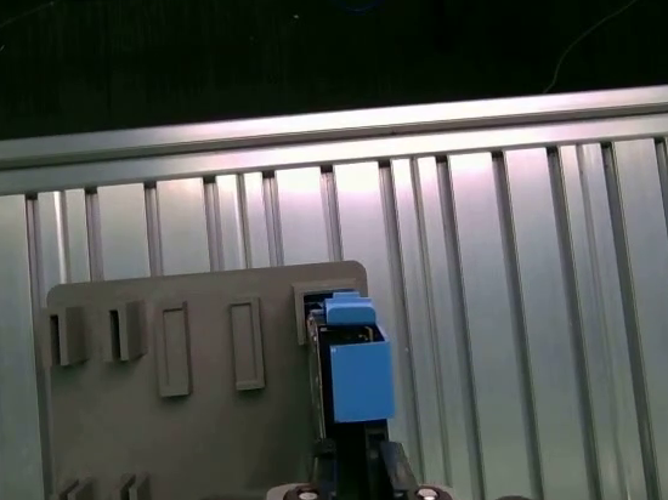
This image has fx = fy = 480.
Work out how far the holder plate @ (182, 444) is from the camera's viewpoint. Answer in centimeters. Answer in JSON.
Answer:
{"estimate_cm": 30.3}
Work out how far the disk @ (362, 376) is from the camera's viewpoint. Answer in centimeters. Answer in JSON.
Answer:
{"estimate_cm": 15.8}
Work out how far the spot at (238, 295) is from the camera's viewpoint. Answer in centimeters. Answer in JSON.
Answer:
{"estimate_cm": 31.0}
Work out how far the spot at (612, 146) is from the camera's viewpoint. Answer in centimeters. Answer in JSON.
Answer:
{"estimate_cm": 34.2}
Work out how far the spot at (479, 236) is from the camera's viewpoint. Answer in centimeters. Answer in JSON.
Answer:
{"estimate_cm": 33.2}
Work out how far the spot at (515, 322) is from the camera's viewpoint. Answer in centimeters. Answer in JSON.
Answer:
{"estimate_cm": 33.1}
